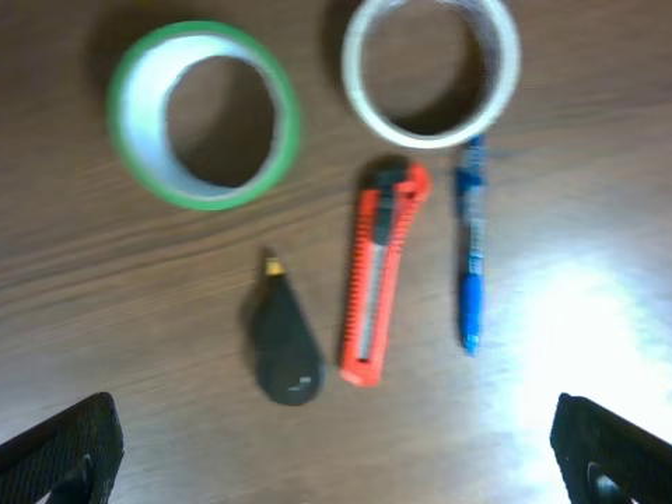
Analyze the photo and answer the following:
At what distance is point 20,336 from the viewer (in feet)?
0.989

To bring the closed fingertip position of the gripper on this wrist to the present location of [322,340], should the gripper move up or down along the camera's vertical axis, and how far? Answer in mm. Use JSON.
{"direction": "down", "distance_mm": 25}

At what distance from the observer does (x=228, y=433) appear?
12.57 inches

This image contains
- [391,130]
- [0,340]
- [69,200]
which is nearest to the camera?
[391,130]

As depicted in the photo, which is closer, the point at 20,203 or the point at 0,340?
the point at 20,203

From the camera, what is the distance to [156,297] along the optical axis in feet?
0.970

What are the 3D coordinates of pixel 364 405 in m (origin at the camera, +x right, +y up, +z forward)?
(0.020, -0.107, 0.316)

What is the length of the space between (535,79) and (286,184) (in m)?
0.161

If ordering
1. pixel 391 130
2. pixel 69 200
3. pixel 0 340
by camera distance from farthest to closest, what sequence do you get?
pixel 0 340 → pixel 69 200 → pixel 391 130

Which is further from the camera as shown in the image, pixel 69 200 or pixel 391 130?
pixel 69 200

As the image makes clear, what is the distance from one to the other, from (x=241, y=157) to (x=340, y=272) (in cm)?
9.4

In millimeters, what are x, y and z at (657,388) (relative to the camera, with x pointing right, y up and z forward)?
(227, -96, 315)

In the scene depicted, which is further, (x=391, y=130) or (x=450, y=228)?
(x=450, y=228)

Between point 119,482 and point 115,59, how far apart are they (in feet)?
0.942

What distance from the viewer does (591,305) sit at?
0.986 ft

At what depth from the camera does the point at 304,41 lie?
26.1cm

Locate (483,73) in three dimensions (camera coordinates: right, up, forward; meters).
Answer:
(0.087, 0.105, 0.266)

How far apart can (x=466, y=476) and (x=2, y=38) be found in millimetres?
412

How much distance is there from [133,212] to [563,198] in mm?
269

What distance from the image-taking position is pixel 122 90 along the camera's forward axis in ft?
0.719

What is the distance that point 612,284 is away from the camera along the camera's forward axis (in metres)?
0.297

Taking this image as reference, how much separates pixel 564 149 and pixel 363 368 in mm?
188

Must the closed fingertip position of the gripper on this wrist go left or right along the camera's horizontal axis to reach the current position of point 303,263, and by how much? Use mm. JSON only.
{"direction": "left", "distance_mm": 22}

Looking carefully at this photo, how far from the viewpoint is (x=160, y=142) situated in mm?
262

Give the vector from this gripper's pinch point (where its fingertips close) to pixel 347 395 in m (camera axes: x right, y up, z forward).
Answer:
(0.008, -0.064, 0.219)

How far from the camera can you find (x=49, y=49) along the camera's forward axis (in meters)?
0.261

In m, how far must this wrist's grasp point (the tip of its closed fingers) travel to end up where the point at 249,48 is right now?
0.183
